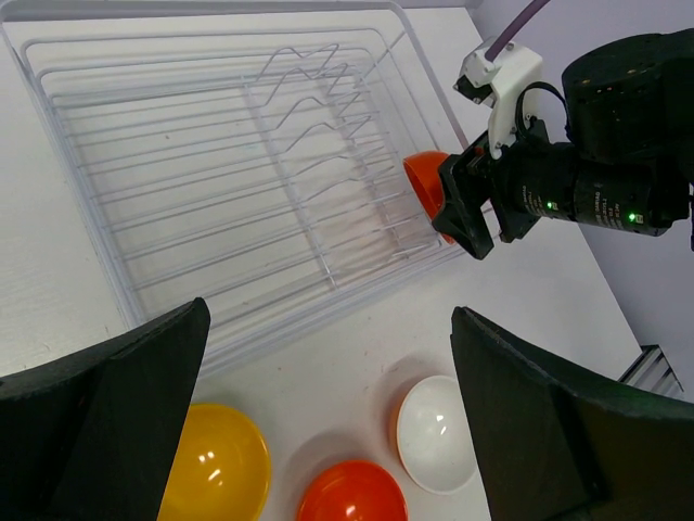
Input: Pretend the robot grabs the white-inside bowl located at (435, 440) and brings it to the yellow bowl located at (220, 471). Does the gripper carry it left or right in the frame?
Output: left
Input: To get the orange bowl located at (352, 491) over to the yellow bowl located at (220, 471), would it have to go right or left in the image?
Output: left
